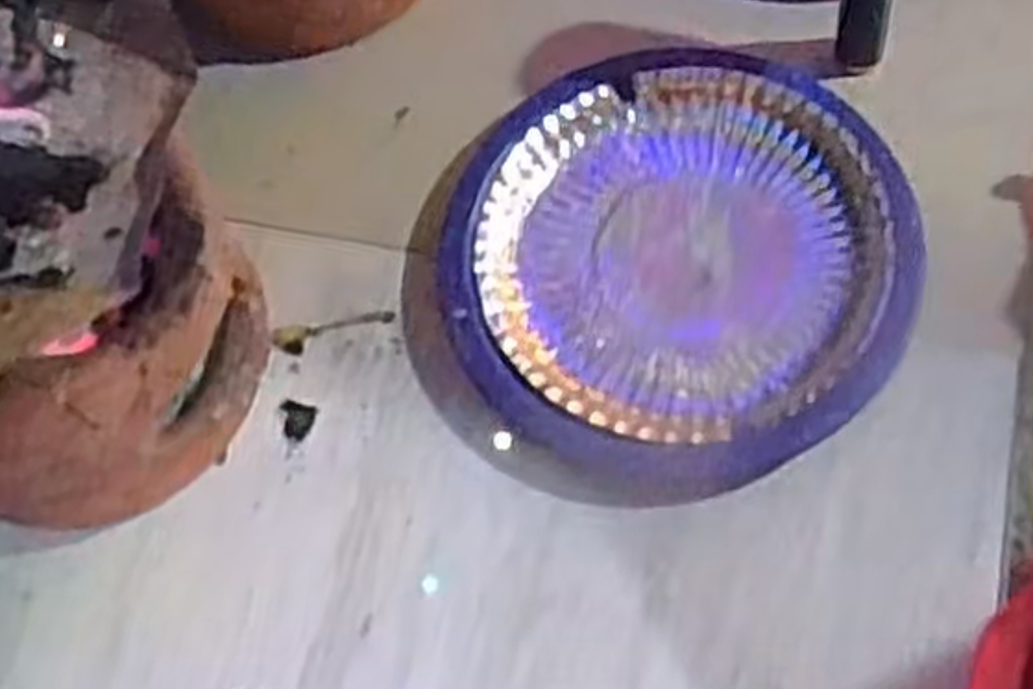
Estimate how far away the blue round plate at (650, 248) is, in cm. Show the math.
Opposite edges: (434, 276), (925, 276)
Real size: about 27.0 cm
Size in the image = 925 - 434 = 491 px
Focal length: about 1320 px
Depth = focal length * real size / size in the image = 1320 * 27.0 / 491 = 72.6 cm
